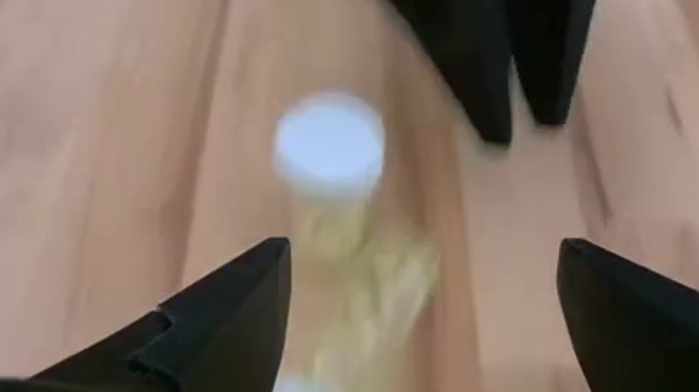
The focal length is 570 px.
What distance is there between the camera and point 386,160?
0.21 meters

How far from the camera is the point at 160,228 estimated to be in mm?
190

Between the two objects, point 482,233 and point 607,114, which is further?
point 607,114

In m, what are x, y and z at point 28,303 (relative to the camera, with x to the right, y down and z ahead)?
(-0.096, 0.032, 0.177)

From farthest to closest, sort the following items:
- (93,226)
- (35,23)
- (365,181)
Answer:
(35,23)
(93,226)
(365,181)

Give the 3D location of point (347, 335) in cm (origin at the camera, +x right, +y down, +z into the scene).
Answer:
(0.0, 4.2, 17.5)

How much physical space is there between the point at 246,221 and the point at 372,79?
76mm

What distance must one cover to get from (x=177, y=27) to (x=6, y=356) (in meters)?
0.13

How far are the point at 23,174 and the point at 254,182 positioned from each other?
78 mm

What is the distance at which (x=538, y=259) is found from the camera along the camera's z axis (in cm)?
18.9

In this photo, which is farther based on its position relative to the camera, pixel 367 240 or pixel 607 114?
pixel 607 114

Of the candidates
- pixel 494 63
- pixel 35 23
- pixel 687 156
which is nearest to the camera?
pixel 494 63

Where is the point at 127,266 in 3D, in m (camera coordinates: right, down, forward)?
(-0.070, 0.022, 0.183)

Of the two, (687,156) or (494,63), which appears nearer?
(494,63)

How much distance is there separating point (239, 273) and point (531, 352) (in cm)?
11.7

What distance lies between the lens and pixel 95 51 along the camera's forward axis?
0.23 metres

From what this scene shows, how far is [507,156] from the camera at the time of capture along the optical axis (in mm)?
208

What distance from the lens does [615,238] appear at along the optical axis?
0.634 feet

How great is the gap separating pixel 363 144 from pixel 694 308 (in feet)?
0.26

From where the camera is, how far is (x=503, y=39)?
0.16 meters

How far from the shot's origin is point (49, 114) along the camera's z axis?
0.21 metres

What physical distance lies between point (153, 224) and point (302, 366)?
0.07m

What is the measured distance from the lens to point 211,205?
0.638 ft
